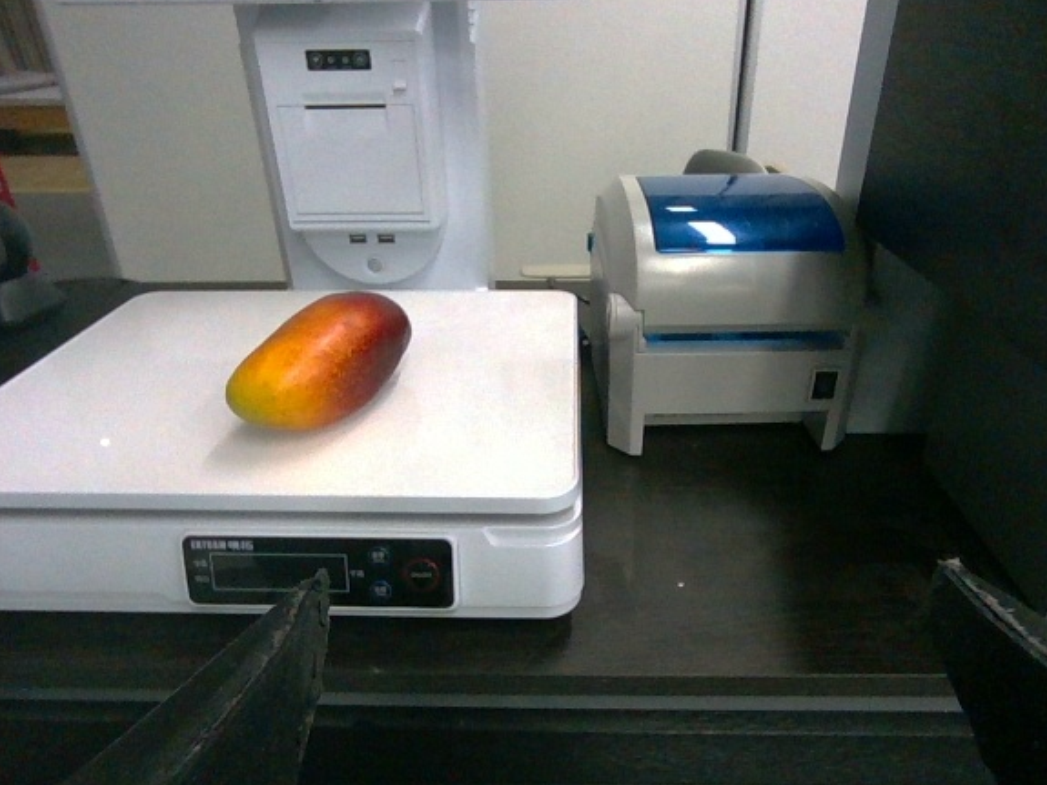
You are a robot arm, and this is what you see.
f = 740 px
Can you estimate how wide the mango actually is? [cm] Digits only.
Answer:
5.7
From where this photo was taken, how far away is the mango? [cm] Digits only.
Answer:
37.5
